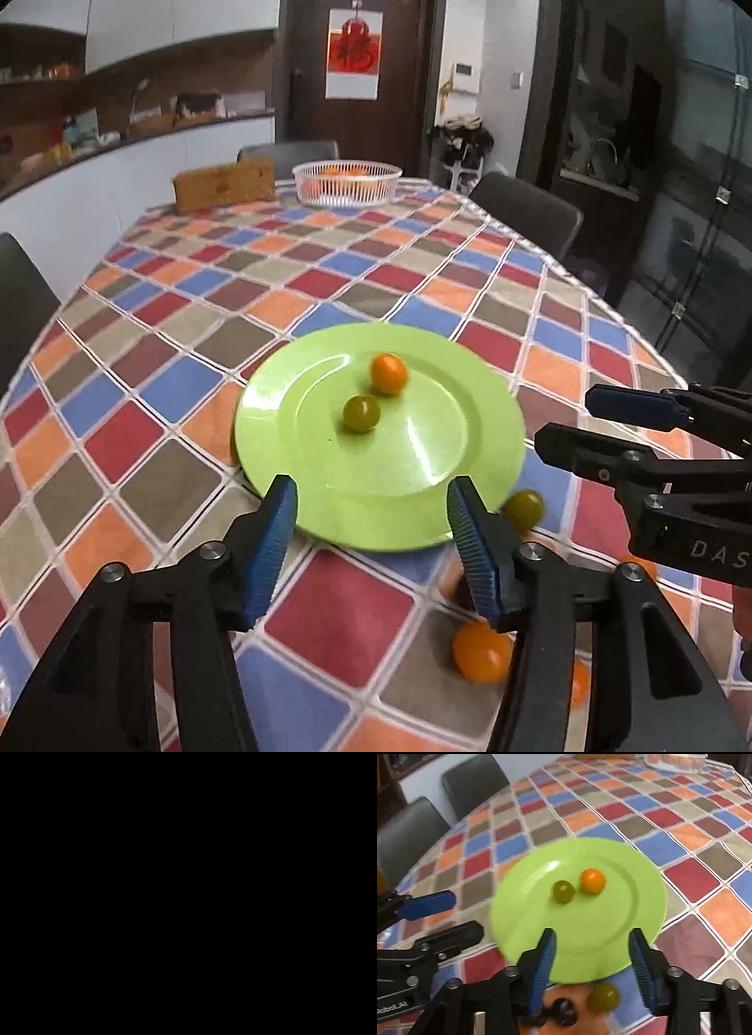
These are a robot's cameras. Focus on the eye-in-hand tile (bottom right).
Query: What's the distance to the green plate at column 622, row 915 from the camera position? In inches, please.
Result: 9.1 inches
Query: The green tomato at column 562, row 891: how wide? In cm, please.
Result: 2.8 centimeters
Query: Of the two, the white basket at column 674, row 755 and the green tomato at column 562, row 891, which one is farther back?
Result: the white basket
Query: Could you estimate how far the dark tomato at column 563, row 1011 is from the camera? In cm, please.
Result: 14.9 centimeters
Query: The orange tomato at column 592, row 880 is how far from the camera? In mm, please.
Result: 246 millimeters
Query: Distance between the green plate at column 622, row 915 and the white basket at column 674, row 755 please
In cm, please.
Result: 57.9 centimeters
